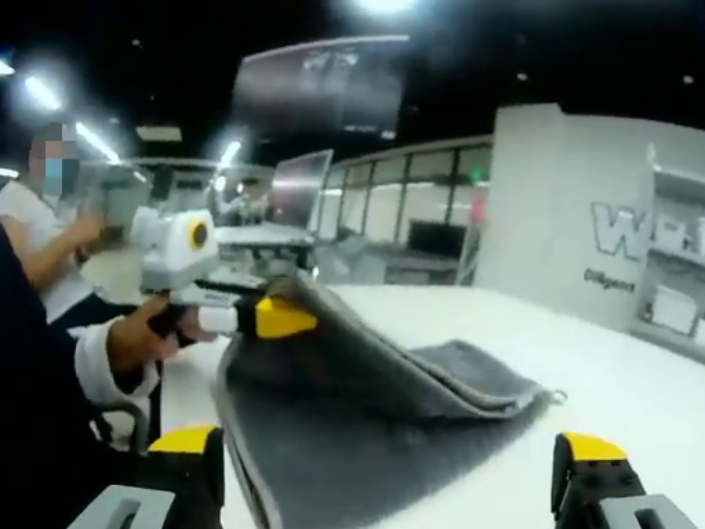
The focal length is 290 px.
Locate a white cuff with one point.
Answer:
[93,365]

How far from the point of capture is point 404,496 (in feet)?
0.481

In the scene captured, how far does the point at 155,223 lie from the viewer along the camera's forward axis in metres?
0.218

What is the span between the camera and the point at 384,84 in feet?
2.252

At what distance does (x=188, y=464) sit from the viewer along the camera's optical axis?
0.209 feet

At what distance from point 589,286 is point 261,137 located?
269.0 cm

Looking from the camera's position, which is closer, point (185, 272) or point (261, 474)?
point (261, 474)

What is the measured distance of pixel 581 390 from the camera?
0.303 metres

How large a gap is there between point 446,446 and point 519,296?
2.768m

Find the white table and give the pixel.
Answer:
[667, 386]

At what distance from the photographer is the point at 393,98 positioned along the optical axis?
0.684 metres

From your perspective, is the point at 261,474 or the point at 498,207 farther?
the point at 498,207

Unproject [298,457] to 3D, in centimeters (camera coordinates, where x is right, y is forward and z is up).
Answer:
(-4.3, 17.7, -14.0)

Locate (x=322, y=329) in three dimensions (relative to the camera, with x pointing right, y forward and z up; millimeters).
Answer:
(-25, 229, -52)

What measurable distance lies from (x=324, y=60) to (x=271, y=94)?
0.204 meters

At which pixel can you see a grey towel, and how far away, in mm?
(378, 420), 238 mm

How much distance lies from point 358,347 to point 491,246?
9.473ft

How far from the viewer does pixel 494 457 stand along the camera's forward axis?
186 millimetres

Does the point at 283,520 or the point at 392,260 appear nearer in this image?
the point at 283,520

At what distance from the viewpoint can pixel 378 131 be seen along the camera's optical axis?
2.333 ft

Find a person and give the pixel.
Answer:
[39,218]
